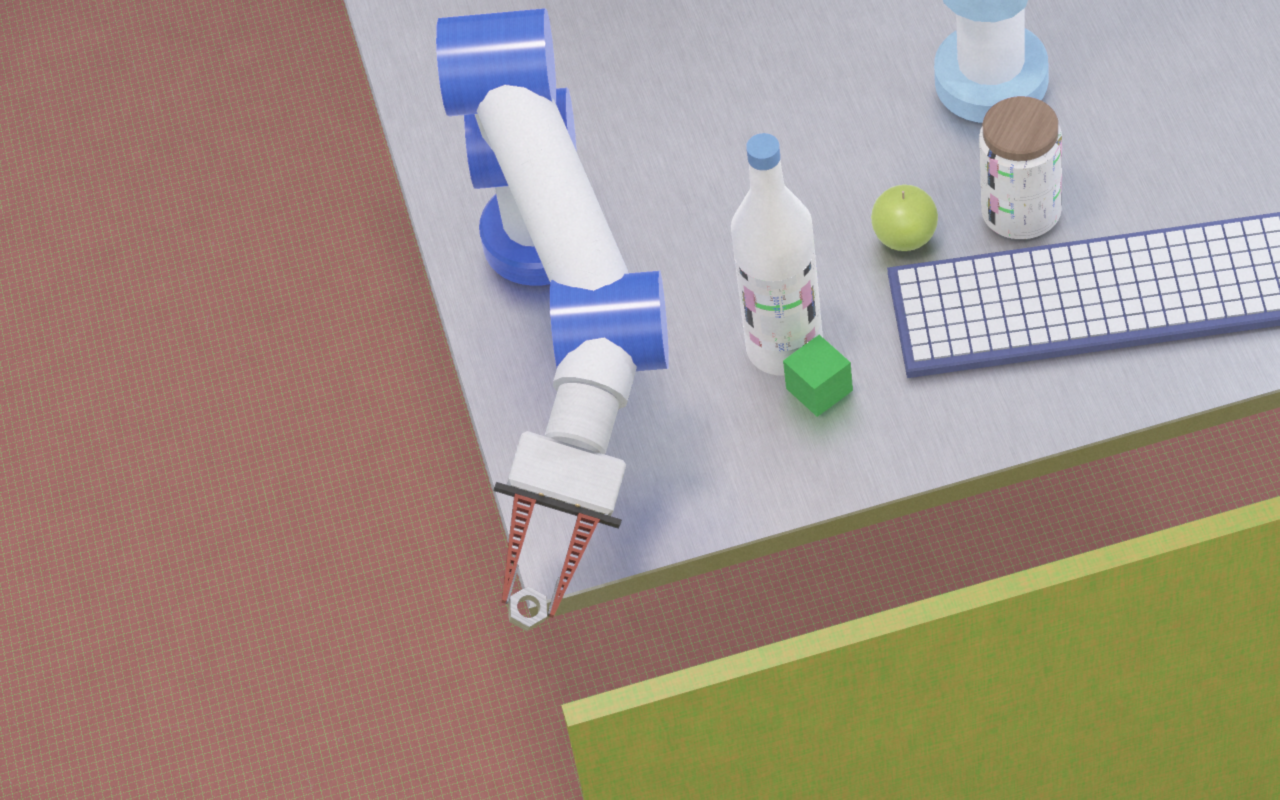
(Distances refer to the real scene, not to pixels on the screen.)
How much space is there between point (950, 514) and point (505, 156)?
113.3 cm

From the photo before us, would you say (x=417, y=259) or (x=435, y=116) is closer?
(x=435, y=116)

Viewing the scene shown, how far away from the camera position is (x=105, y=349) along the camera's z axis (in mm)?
4185

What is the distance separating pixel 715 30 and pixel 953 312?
0.47 metres

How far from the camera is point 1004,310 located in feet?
10.36

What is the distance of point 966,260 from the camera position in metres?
3.20

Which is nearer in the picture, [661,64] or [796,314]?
[796,314]

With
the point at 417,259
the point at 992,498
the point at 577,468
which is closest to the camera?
the point at 577,468

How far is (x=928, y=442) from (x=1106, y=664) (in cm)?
49.9

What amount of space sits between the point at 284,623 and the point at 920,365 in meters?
1.09

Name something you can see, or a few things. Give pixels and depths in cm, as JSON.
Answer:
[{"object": "bottle", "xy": [774, 262], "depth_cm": 301.1}, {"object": "cube", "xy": [818, 375], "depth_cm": 309.4}]

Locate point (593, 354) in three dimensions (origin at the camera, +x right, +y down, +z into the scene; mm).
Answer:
(-42, -41, 2909)

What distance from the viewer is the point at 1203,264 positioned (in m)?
3.16

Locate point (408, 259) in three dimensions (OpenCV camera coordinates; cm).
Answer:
(-30.1, -18.3, 422.2)

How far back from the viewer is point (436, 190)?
3.34 meters

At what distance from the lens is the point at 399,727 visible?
3809 millimetres

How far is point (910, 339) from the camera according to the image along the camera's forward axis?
3.15 meters

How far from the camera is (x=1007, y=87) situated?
3295 mm
